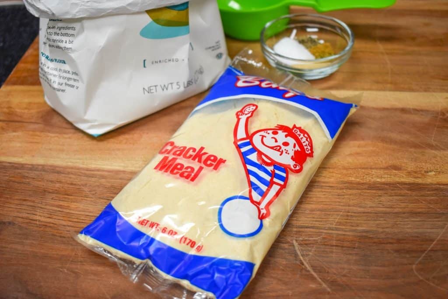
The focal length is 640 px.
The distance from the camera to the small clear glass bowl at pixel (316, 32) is 0.637 m.
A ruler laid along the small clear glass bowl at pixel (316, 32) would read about 0.089 m.
